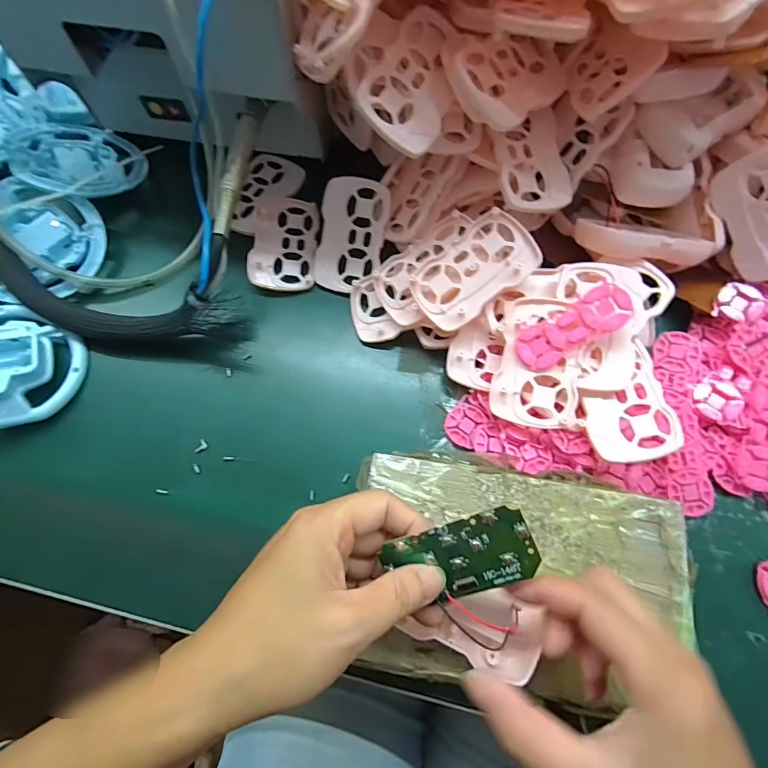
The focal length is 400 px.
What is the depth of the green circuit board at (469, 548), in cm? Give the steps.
Opposite edges: (385, 571), (528, 526)
Actual size ≈ 7.2 cm
Size in the image = sqrt((528 - 385)^2 + (571 - 526)^2) = 150 px
Distance from the camera = focal length * actual size / size in the image = 400 * 7.2 / 150 = 19.2 cm
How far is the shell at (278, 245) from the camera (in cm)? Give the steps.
Opposite edges: (284, 198), (284, 292)
Actual size ≈ 8.1 cm
Size in the image = 292 - 198 = 94 px
Distance from the camera = focal length * actual size / size in the image = 400 * 8.1 / 94 = 34.5 cm
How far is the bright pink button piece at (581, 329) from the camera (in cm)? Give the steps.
Opposite edges: (518, 359), (629, 296)
Actual size ≈ 8.6 cm
Size in the image = sqrt((629 - 518)^2 + (359 - 296)^2) = 128 px
Distance from the camera = focal length * actual size / size in the image = 400 * 8.6 / 128 = 26.9 cm
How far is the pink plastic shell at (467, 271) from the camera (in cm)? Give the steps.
Opposite edges: (422, 313), (526, 229)
Actual size ≈ 9.6 cm
Size in the image = sqrt((526 - 422)^2 + (313 - 229)^2) = 134 px
Distance from the camera = focal length * actual size / size in the image = 400 * 9.6 / 134 = 28.7 cm
